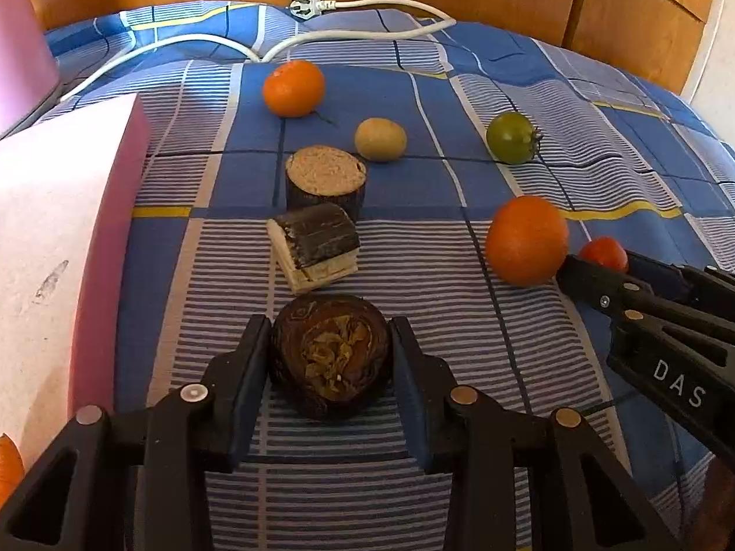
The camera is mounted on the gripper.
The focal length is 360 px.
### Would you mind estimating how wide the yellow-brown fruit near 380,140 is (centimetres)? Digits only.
3.0

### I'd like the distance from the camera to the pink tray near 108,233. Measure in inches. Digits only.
5.0

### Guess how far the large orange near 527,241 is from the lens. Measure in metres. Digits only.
0.126

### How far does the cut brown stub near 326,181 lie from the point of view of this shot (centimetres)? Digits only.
14.8

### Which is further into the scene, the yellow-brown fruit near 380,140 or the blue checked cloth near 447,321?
yellow-brown fruit

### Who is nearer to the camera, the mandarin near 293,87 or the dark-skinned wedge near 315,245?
dark-skinned wedge

